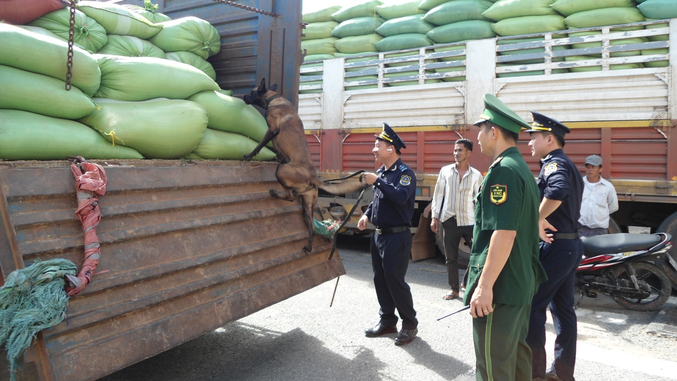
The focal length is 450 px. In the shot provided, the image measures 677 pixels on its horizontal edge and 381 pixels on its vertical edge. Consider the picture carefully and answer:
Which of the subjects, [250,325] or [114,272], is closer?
[114,272]

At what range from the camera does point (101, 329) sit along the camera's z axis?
1900 millimetres

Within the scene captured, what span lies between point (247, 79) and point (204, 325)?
7.43 ft

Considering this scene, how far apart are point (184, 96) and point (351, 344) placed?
83.3 inches

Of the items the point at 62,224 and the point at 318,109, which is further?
the point at 318,109

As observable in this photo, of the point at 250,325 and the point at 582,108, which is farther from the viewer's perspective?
the point at 582,108

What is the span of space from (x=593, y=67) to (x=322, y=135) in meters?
3.50

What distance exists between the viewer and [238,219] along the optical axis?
272 centimetres

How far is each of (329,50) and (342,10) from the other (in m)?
0.63

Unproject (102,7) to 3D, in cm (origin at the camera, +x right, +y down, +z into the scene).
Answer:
(-170, -132, 327)

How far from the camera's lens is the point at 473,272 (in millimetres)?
2053

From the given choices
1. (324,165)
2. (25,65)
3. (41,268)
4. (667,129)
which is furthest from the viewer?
(324,165)

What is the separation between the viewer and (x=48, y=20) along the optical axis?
2832mm

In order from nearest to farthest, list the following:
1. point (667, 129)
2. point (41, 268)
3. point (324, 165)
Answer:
point (41, 268) → point (667, 129) → point (324, 165)

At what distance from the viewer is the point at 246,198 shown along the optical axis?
2.88 m

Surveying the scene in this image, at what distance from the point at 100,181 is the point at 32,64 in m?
0.79

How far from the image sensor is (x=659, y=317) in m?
4.01

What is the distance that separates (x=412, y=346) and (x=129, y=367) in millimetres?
1914

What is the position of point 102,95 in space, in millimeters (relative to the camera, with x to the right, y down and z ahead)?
(-1424, -572, 2725)

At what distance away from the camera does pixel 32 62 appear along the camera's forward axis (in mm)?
2289

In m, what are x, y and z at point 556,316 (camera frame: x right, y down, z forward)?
(1.31, 0.76, 2.71)

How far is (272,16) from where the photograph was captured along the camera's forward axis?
3.62 m

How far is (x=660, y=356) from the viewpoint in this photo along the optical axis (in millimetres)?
3197
